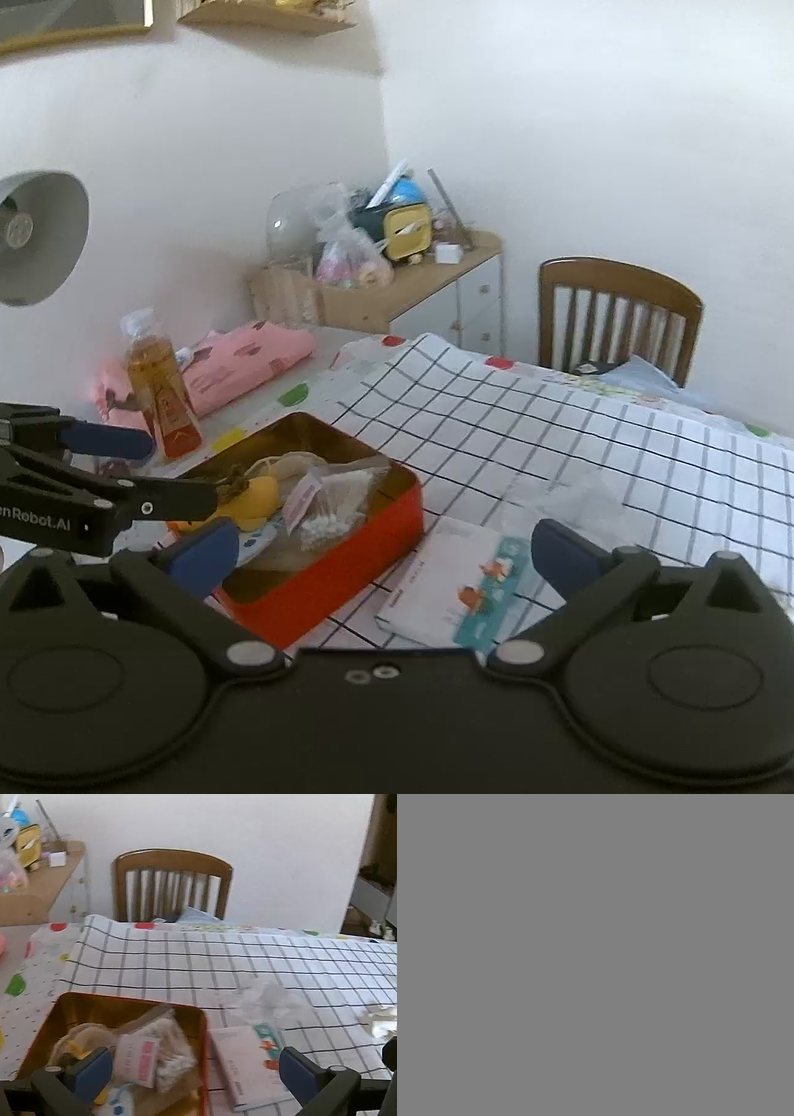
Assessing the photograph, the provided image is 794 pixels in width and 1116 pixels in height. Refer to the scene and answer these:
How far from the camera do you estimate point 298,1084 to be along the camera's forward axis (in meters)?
0.117

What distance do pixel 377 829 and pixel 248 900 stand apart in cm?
234.8

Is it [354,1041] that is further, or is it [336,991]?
[336,991]

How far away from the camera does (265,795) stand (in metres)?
1.127

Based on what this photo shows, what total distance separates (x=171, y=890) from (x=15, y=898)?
712mm

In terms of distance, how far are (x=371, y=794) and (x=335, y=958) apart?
1099 mm

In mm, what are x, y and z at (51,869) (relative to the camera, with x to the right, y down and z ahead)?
(-459, -276, 871)

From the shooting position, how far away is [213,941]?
24.07 inches

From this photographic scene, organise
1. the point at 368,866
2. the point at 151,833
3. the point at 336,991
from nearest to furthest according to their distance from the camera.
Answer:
the point at 336,991, the point at 151,833, the point at 368,866

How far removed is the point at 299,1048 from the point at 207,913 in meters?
0.901

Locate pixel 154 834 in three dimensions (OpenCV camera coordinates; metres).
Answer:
(-0.174, -0.479, 1.148)

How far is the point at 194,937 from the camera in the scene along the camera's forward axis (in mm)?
616

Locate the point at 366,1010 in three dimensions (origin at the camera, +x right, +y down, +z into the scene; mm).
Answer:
(295, 92, 478)

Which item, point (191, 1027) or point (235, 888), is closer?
point (191, 1027)

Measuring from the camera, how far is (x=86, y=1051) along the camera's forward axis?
31.0cm

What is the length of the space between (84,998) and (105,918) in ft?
0.892

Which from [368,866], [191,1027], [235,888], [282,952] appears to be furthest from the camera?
[368,866]

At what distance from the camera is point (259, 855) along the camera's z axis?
1266mm

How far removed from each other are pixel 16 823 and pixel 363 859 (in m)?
3.256

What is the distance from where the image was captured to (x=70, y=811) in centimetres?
102.9

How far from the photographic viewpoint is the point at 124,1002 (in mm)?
355

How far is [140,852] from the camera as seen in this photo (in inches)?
43.37

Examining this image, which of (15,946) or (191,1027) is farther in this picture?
(15,946)
